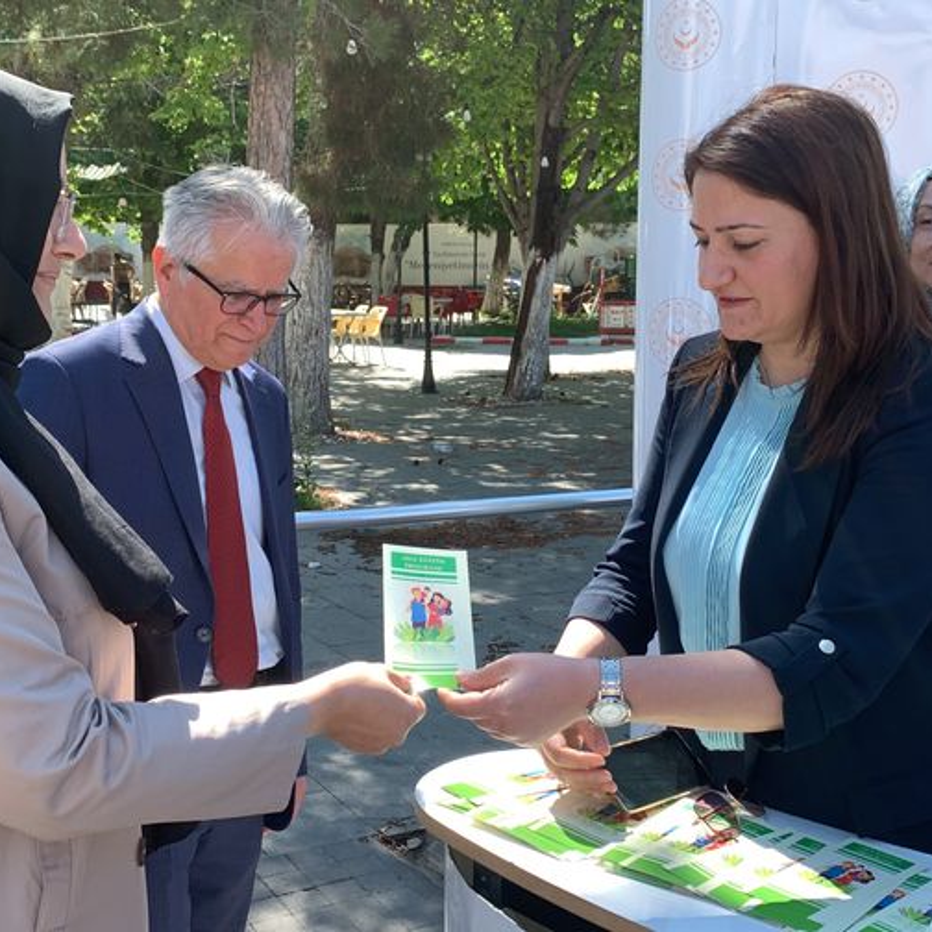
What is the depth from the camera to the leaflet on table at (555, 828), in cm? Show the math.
Edge pixels: (488, 800), (605, 848)
True size across the line of sight ≈ 20.5 cm
Size in pixels = √((605 − 488)² + (848 − 800)²) = 126 px
Focal length ≈ 1240 px
Distance from the camera = focal length × true size / size in pixels = 1240 × 20.5 / 126 = 201.7 cm
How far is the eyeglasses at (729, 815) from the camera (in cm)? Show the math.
Edge pixels: (712, 789), (734, 841)
True size across the line of sight ≈ 9.1 cm
Size in pixels = √((734 − 712)² + (841 − 789)²) = 56 px
Distance from the camera = focal length × true size / size in pixels = 1240 × 9.1 / 56 = 201.5 cm
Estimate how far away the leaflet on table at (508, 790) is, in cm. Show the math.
Edge pixels: (443, 798), (559, 786)
True size across the line of sight ≈ 20.4 cm
Size in pixels = √((559 − 443)² + (798 − 786)²) = 117 px
Distance from the camera = focal length × true size / size in pixels = 1240 × 20.4 / 117 = 216.2 cm
